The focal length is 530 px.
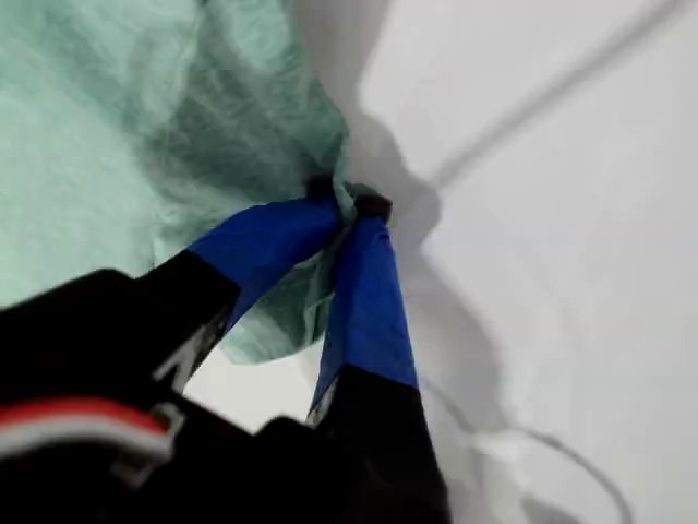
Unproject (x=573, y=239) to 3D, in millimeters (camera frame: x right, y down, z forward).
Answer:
(68, -7, 162)

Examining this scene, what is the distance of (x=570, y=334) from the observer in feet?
0.589

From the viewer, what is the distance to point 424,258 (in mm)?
182

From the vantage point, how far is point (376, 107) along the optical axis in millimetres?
161

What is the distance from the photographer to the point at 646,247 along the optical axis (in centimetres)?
15.6

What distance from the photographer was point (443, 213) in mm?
171

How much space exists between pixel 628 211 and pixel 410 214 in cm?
6.3

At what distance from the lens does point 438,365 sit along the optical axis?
208 mm

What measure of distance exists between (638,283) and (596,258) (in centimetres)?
1.5

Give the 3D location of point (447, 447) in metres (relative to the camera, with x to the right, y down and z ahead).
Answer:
(0.044, 0.080, 0.232)

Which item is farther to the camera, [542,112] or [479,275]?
[479,275]

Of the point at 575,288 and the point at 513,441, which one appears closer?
the point at 575,288

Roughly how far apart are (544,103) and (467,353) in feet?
0.312

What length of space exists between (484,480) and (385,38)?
18.4 centimetres

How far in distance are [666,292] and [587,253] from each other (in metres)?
0.025

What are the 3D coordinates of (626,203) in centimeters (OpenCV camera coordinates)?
(7.9, -1.6, 15.1)

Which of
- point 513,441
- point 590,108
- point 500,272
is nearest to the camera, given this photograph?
point 590,108

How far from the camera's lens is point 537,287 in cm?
17.4

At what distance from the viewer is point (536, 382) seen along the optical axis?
0.197 metres

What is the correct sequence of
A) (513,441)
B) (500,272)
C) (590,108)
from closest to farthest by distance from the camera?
(590,108)
(500,272)
(513,441)

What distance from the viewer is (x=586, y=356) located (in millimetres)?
182
